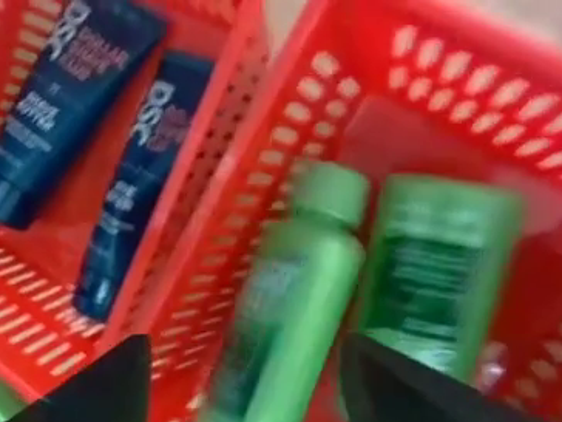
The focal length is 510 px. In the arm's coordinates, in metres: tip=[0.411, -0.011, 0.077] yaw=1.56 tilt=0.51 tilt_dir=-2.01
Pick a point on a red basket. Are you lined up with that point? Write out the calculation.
Red basket: pixel (406, 90)
Where the gripper would land: (307, 322)
Gap right in the picture: about 0.020 m
Gap up in the picture: about 0.068 m
Picture right, in the arm's axes = (cos(yaw), sin(yaw)) = (cos(1.56), sin(1.56)) = (0.011, 1.000)
Picture up, in the arm's axes = (-sin(yaw), cos(yaw)) = (-1.000, 0.011)
Move = gap right * picture right + gap up * picture up = 0.020 * (0.011, 1.000) + 0.068 * (-1.000, 0.011) = (-0.068, 0.021) m
New position = tip + move = (0.411, -0.011) + (-0.068, 0.021) = (0.343, 0.010) m
Length of the move = sqrt((-0.068)^2 + 0.021^2) = 0.071 m
Lined up (within 0.02 m)? 0.071 >= 0.02, so no
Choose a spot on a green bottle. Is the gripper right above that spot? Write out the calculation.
Green bottle: pixel (294, 300)
Where the gripper would land: (307, 322)
Gap right in the picture: about -0.004 m
Gap up in the picture: about 0.006 m
Picture right, in the arm's axes = (cos(yaw), sin(yaw)) = (cos(1.56), sin(1.56)) = (0.011, 1.000)
Picture up, in the arm's axes = (-sin(yaw), cos(yaw)) = (-1.000, 0.011)
Move = gap right * picture right + gap up * picture up = -0.004 * (0.011, 1.000) + 0.006 * (-1.000, 0.011) = (-0.006, -0.004) m
New position = tip + move = (0.411, -0.011) + (-0.006, -0.004) = (0.405, -0.015) m
Length of the move = sqrt((-0.006)^2 + (-0.004)^2) = 0.007 m
Lined up (within 0.02 m)? 0.007 < 0.02, so yes
